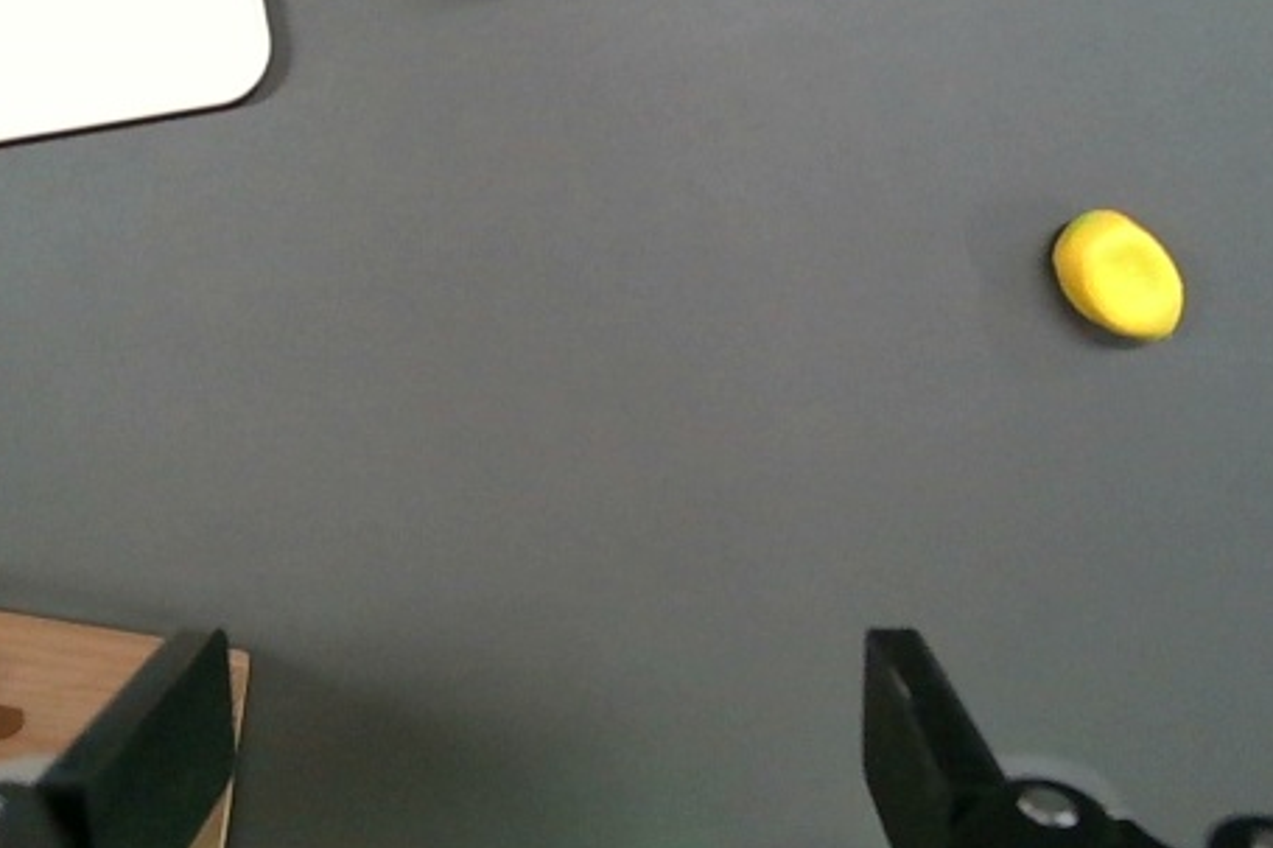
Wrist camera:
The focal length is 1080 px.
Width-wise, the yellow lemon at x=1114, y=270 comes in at 5.7 centimetres.
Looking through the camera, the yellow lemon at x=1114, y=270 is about 61.1 centimetres away.
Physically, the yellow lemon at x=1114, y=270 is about 8.3 centimetres in length.
